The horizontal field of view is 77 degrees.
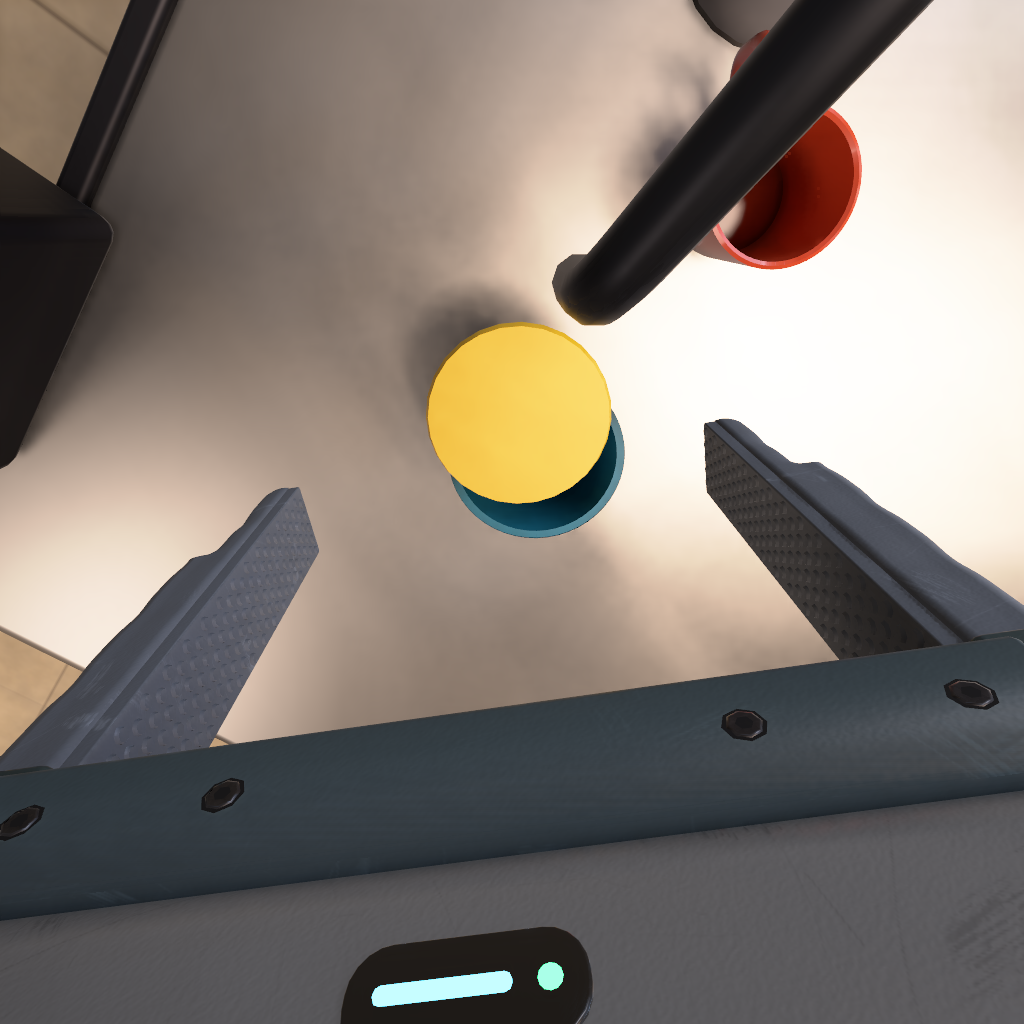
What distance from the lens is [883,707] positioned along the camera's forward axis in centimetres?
6.9

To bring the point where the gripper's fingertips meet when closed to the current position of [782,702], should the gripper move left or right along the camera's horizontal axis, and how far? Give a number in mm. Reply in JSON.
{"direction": "right", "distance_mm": 33}

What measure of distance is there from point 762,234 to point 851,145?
9.9 centimetres

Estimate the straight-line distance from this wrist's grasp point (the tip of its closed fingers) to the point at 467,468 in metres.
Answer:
0.203

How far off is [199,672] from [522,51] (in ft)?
1.347

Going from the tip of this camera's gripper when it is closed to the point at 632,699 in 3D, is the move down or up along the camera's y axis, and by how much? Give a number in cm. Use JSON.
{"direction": "down", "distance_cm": 3.0}

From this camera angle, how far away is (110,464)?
495 mm

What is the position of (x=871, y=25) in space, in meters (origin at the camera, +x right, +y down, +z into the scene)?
(0.072, -0.098, 0.129)

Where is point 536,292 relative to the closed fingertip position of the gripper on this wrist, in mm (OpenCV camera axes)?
(19, -145, 238)

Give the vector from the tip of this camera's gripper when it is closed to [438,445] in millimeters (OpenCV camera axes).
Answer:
(-44, -34, 194)

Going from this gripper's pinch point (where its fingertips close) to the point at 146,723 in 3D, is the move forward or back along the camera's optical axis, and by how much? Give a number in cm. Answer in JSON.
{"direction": "back", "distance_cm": 9.3}

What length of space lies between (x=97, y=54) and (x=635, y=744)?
1.455 metres

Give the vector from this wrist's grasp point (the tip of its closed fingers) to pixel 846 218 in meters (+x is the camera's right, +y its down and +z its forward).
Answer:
(0.180, -0.148, 0.132)

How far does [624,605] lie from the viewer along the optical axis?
54.8 cm

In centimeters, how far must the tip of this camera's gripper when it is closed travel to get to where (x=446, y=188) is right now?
29.7

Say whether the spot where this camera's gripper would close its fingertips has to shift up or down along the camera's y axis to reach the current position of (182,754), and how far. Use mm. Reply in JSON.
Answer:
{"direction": "down", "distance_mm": 38}

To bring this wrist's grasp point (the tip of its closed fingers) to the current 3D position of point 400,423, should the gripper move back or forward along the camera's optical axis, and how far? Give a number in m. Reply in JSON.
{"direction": "forward", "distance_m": 0.275}

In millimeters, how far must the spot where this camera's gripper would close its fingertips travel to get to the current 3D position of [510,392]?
192

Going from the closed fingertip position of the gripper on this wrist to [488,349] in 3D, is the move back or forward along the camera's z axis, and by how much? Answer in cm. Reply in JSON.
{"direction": "forward", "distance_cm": 17.1}

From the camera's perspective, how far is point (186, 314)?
451 millimetres
